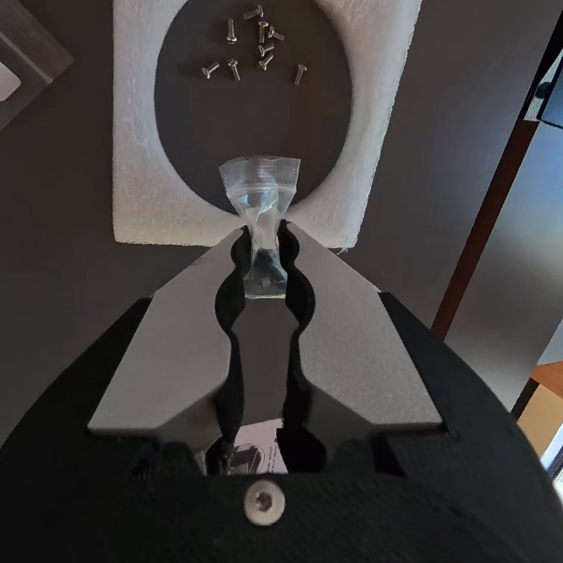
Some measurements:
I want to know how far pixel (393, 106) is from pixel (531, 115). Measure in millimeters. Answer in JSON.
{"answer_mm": 115}
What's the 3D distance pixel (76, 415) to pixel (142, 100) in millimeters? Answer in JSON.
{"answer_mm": 104}
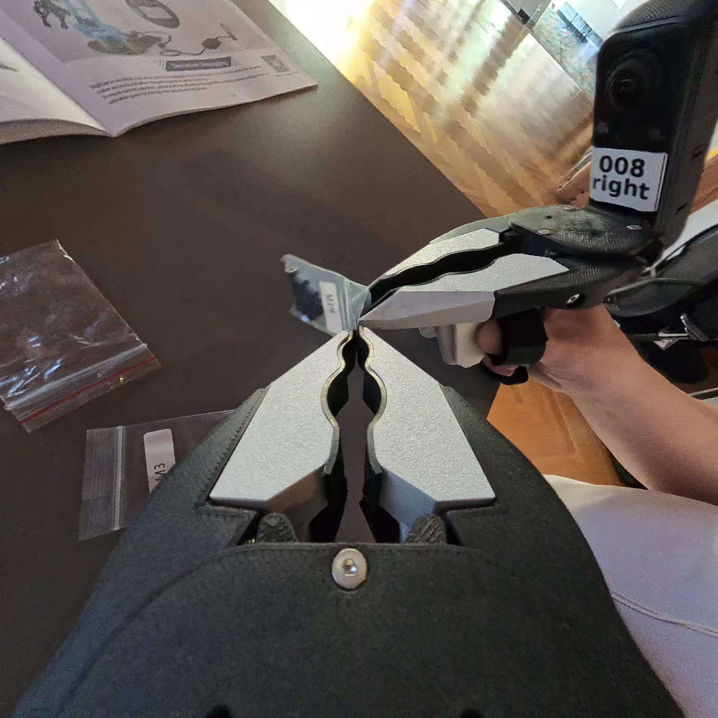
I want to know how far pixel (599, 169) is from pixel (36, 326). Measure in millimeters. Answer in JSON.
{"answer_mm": 288}
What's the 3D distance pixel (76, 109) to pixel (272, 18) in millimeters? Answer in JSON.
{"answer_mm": 260}
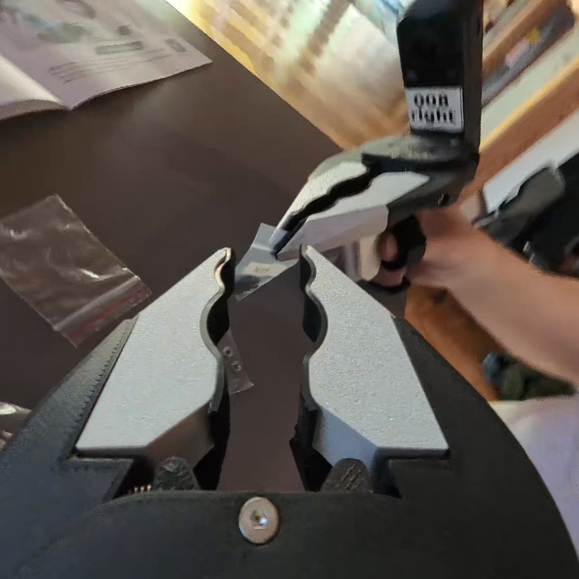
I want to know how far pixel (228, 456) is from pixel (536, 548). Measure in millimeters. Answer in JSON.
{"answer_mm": 134}
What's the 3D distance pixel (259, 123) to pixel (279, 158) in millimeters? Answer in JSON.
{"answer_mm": 53}
